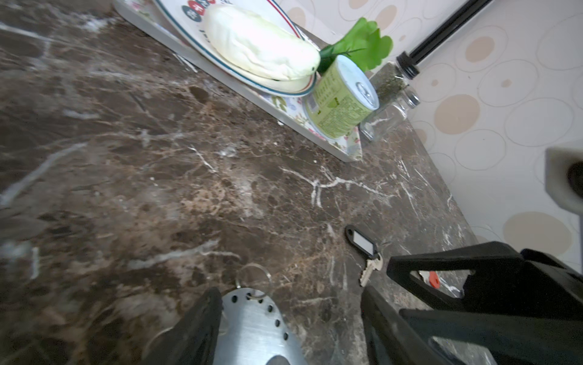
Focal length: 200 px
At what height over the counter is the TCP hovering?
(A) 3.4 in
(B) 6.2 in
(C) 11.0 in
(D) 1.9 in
(D) 1.9 in
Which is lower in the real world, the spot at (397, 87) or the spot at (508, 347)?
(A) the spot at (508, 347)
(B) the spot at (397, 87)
(B) the spot at (397, 87)
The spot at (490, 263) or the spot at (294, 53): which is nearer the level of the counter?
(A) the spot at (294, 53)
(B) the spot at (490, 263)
(A) the spot at (294, 53)
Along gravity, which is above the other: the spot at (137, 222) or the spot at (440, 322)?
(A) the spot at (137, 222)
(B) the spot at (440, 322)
(B) the spot at (440, 322)
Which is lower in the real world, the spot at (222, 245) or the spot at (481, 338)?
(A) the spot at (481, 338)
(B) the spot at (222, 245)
(B) the spot at (222, 245)
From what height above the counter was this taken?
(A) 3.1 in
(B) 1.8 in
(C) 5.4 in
(C) 5.4 in
